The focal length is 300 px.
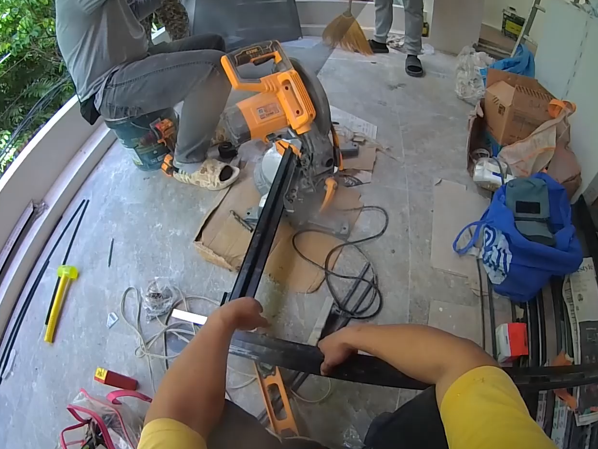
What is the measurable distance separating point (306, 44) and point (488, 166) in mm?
1553

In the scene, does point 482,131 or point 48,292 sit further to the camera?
point 482,131

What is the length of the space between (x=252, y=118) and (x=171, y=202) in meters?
0.54

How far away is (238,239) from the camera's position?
3.015 feet

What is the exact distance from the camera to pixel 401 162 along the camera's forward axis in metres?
1.09

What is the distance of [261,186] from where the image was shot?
38.58 inches

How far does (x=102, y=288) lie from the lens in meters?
0.82

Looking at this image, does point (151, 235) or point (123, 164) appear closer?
point (151, 235)

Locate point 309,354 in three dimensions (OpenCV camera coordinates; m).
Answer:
(0.028, 0.279, 0.595)

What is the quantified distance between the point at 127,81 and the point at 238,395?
0.97m

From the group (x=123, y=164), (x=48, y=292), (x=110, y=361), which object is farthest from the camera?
(x=123, y=164)

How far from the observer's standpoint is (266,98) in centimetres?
68.0

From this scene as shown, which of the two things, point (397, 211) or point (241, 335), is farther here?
point (397, 211)

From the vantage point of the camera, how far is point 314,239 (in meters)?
0.91

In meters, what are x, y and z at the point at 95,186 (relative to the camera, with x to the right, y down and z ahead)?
(-0.933, -0.183, 1.129)

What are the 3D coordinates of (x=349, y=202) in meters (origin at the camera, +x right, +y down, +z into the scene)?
(0.168, -0.072, 0.971)

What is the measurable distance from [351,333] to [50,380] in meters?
0.94

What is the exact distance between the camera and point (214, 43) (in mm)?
1019

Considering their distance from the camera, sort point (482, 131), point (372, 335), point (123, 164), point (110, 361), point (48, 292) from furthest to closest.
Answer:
point (123, 164) → point (482, 131) → point (48, 292) → point (110, 361) → point (372, 335)

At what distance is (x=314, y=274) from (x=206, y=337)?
46.1 cm

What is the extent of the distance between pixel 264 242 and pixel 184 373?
1.589 ft

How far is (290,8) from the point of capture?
1796mm

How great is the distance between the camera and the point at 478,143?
1.08 metres
